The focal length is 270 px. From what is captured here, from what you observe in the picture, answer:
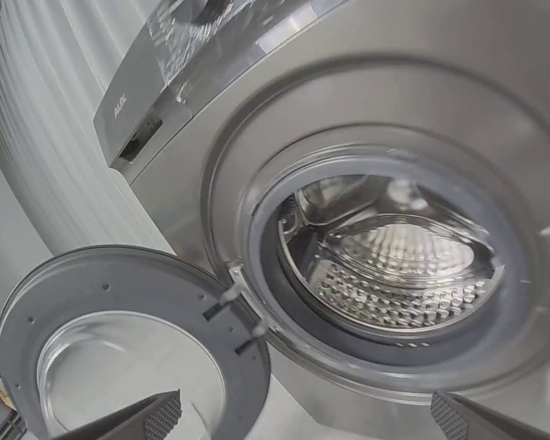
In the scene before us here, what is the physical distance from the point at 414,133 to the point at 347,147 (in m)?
0.055

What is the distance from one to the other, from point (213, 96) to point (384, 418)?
1.870 ft

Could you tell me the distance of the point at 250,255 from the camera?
1.106 feet

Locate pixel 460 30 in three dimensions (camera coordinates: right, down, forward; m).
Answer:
(0.111, -0.123, 0.130)

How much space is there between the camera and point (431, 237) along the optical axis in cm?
49.3

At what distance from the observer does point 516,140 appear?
144 mm

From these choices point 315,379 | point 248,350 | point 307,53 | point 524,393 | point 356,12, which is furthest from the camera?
point 315,379

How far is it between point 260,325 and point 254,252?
0.128 meters

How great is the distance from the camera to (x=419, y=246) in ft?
1.669

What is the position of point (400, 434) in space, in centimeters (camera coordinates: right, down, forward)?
(25.0, 42.9, 41.0)

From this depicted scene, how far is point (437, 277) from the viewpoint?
464mm

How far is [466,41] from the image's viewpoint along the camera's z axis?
13.2cm

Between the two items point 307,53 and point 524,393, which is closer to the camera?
point 307,53

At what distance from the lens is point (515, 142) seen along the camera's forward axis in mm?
145

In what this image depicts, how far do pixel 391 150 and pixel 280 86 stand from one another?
0.103 m

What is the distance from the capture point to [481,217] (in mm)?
181

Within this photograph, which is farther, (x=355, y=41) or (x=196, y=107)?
(x=196, y=107)

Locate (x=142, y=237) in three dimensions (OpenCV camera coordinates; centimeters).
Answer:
(-76.2, 8.6, 149.7)

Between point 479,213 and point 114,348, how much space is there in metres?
0.468

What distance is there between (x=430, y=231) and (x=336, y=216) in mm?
204

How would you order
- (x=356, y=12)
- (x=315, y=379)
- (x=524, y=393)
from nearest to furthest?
(x=356, y=12)
(x=524, y=393)
(x=315, y=379)

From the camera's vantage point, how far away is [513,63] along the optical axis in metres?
0.121
